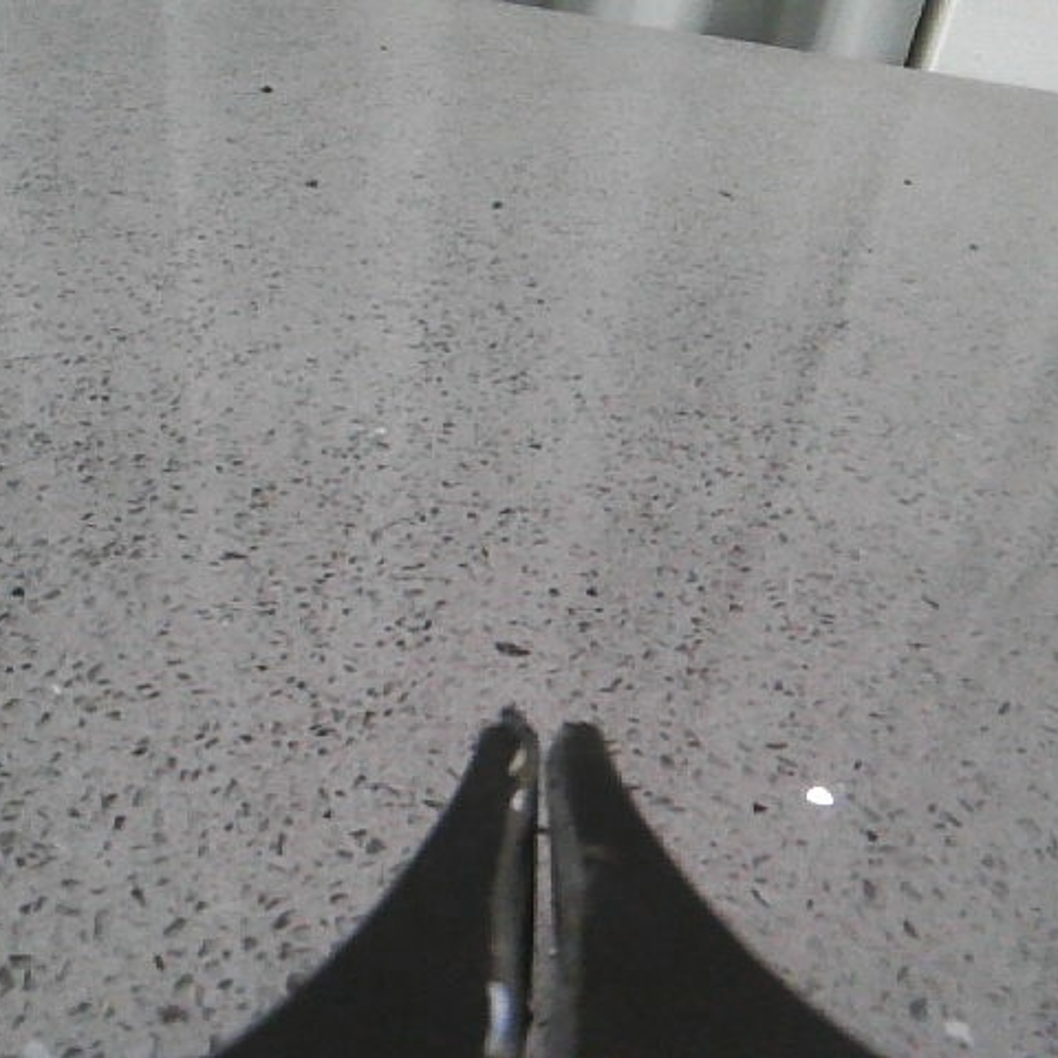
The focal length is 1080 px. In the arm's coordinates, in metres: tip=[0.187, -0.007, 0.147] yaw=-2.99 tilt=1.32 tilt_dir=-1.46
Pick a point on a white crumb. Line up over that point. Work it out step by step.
White crumb: at (818, 796)
Going straight down, the gripper lands at: (513, 1005)
Error right in the picture ≈ 0.050 m
Error up in the picture ≈ 0.038 m
Picture right, in the arm's axes = (cos(yaw), sin(yaw)) = (cos(-2.99), sin(-2.99)) = (-0.989, -0.151)
Picture up, in the arm's axes = (-sin(yaw), cos(yaw)) = (0.151, -0.989)
Move = error right · picture right + error up · picture up = 0.050 · (-0.989, -0.151) + 0.038 · (0.151, -0.989) = (-0.044, -0.045) m
Target = tip + move = (0.187, -0.007) + (-0.044, -0.045) = (0.143, -0.052) m
Distance to move = √((-0.044)² + (-0.045)²) = 0.063 m
Lined up before the move (within 0.02 m)? 0.063 ≥ 0.02, so no
